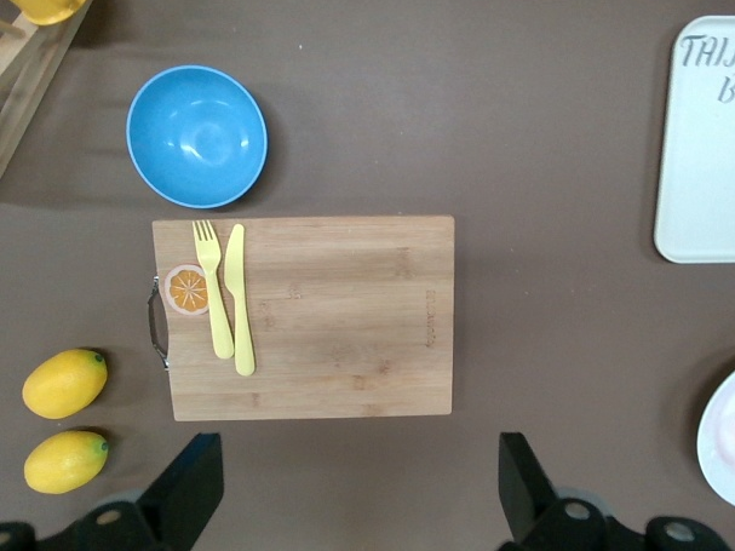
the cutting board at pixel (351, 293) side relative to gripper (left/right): left
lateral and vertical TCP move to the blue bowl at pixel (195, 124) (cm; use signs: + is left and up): 19.6, 18.1
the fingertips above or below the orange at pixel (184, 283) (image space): below
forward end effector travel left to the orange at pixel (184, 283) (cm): 35.6
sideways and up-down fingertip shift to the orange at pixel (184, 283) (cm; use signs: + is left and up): 21.9, 1.1
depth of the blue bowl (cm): 49.1
